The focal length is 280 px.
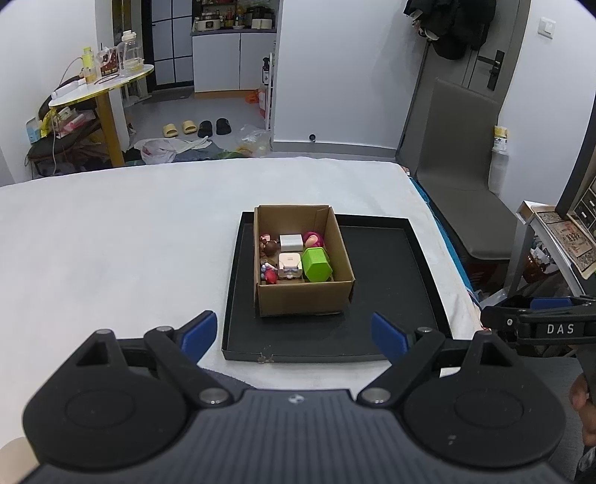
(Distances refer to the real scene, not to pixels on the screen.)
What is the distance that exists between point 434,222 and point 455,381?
705 mm

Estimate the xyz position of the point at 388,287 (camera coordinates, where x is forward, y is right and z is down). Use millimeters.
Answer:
(527, 184, 74)

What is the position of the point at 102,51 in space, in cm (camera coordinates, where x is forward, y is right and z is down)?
(80.5, -90.2, -92.7)

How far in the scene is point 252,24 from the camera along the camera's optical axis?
185.6cm

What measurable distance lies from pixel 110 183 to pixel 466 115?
1227mm

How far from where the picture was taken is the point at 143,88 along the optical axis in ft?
7.558

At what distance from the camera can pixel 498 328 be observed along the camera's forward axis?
0.151m

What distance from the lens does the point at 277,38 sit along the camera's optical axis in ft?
3.877

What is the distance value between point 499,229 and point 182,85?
307.1 centimetres

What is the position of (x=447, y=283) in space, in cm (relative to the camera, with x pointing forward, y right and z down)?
(53.9, 33.1, 7.3)

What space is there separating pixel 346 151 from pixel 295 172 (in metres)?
1.095

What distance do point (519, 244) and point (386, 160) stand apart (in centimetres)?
142.1

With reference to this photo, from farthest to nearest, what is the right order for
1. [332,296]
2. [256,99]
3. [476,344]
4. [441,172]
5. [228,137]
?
[256,99] → [228,137] → [441,172] → [332,296] → [476,344]

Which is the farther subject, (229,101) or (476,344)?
(229,101)

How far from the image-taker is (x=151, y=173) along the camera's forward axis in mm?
731

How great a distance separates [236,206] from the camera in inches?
25.75

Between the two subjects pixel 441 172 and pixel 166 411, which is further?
pixel 441 172

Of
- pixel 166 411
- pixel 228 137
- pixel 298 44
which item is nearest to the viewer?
pixel 166 411

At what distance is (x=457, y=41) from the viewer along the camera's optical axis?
2.800ft

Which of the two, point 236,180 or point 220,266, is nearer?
point 220,266

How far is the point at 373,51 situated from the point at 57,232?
167.5 cm

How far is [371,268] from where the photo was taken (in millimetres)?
556

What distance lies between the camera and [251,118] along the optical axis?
6.472ft
